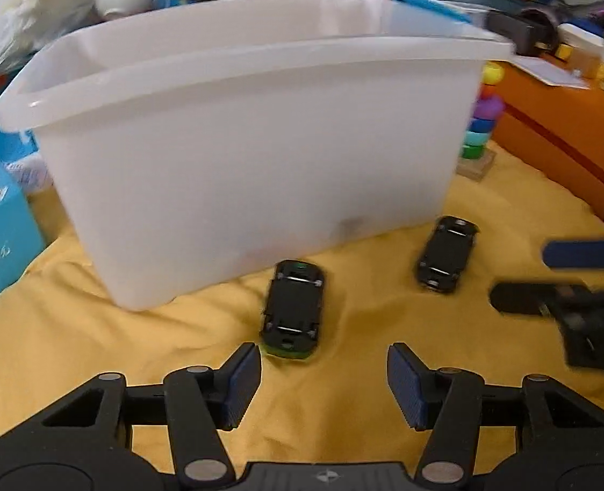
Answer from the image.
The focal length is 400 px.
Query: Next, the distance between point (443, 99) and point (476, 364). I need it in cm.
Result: 15.1
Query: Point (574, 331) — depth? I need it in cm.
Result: 12.4
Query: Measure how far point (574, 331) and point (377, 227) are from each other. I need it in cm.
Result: 16.0
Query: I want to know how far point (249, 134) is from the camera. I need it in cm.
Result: 17.9
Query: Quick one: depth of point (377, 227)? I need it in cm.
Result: 26.9
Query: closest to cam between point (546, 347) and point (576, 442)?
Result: point (576, 442)
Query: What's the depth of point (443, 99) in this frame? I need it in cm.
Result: 21.1
